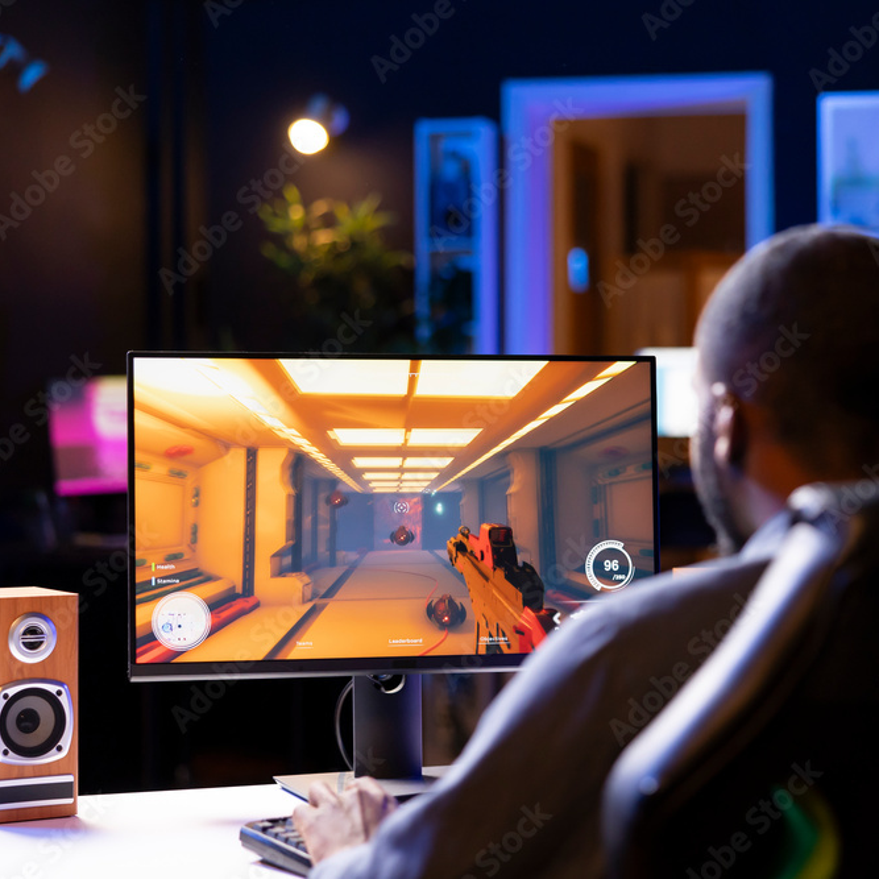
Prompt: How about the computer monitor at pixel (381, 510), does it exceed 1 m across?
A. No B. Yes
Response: A

